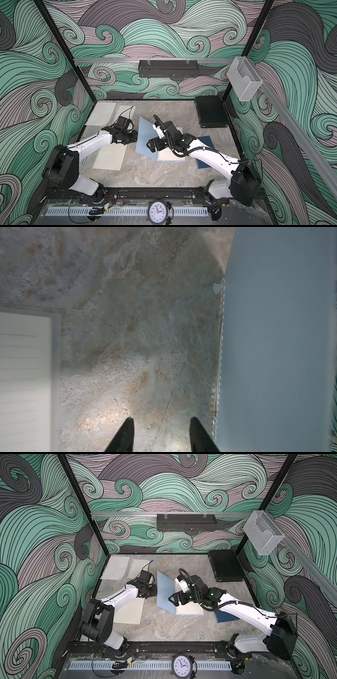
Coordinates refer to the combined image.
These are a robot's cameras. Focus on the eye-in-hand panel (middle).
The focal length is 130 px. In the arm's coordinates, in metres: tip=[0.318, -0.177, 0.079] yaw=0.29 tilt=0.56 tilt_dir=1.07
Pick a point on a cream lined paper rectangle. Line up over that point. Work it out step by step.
Cream lined paper rectangle: pixel (12, 379)
Spot straight below the gripper: (138, 387)
Offset right in the image: about -0.108 m
Offset up in the image: about 0.024 m
Image right, in the arm's axes = (cos(yaw), sin(yaw)) = (cos(0.29), sin(0.29)) = (0.958, 0.286)
Image up, in the arm's axes = (-sin(yaw), cos(yaw)) = (-0.286, 0.958)
Move = offset right * image right + offset up * image up = -0.108 * (0.958, 0.286) + 0.024 * (-0.286, 0.958) = (-0.110, -0.008) m
Target = tip + move = (0.318, -0.177) + (-0.110, -0.008) = (0.208, -0.185) m
Length of the move = sqrt((-0.110)^2 + (-0.008)^2) = 0.110 m
Lined up already (within 0.02 m)? 0.110 >= 0.02, so no
